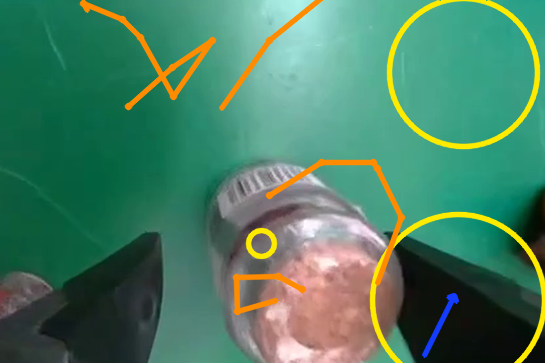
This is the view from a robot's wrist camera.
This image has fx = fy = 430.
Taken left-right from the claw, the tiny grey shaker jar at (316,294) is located 0.005 meters to the right.
